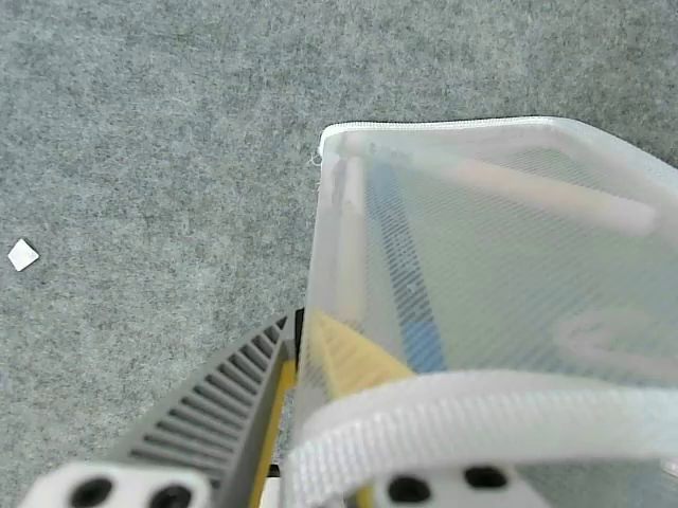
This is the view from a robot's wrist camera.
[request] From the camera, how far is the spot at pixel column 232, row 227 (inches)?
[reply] That's 10.1 in.
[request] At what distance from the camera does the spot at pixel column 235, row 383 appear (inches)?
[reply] 3.3 in from the camera.
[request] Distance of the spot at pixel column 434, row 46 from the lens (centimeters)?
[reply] It's 25.0 cm away.
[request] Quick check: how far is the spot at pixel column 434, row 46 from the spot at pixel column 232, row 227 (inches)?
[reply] Best guess: 5.5 in.
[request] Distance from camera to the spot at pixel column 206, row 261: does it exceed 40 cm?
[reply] No.
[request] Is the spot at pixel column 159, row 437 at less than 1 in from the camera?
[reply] No.
